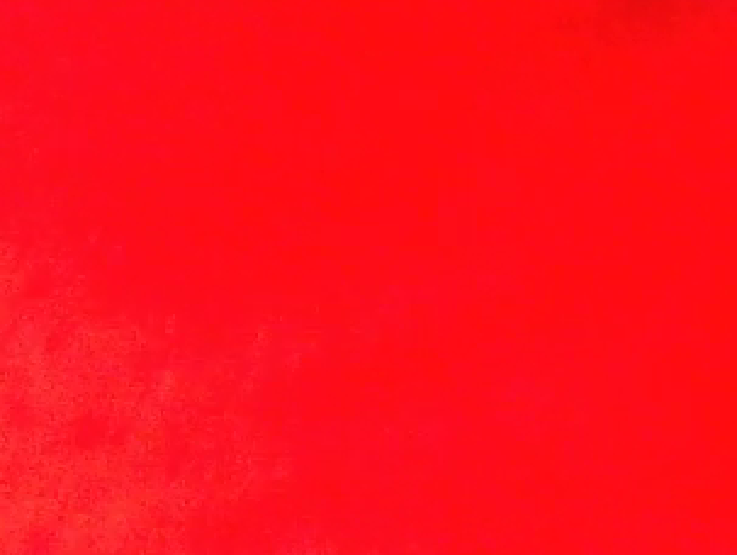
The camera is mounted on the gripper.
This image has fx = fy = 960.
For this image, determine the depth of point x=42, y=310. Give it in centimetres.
~14.5 centimetres.
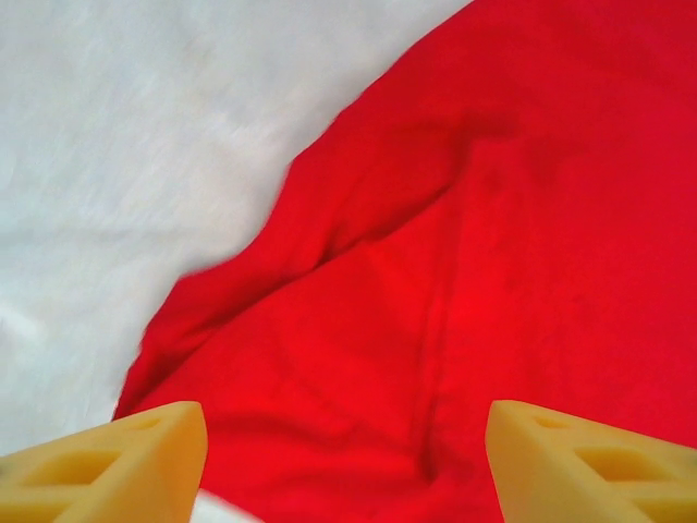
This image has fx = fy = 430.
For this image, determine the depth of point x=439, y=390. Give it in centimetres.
~21.6 centimetres.
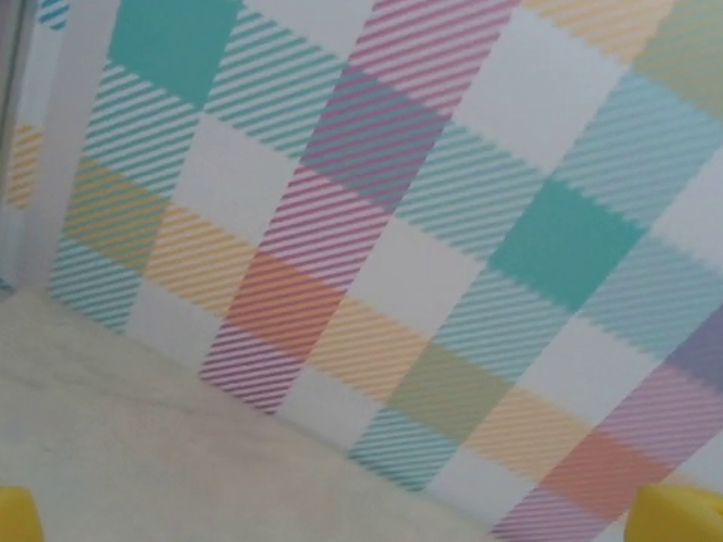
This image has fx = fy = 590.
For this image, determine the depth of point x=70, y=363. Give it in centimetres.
~51.7 centimetres.
